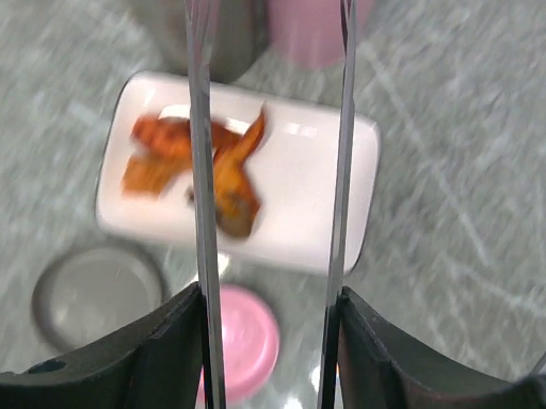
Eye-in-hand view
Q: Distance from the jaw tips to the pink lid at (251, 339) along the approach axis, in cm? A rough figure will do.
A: 11 centimetres ahead.
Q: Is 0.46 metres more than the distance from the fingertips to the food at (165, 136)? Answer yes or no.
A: yes
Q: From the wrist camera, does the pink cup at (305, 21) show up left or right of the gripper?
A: Confirmed: right.
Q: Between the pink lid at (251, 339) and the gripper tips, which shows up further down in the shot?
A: The pink lid at (251, 339) is further down in the shot.
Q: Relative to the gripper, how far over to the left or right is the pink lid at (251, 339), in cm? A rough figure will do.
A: Roughly 3 centimetres to the left.
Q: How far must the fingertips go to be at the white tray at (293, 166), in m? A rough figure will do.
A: The white tray at (293, 166) is 0.28 metres away.
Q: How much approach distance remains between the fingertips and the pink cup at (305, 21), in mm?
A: 284 millimetres in the pointing direction.
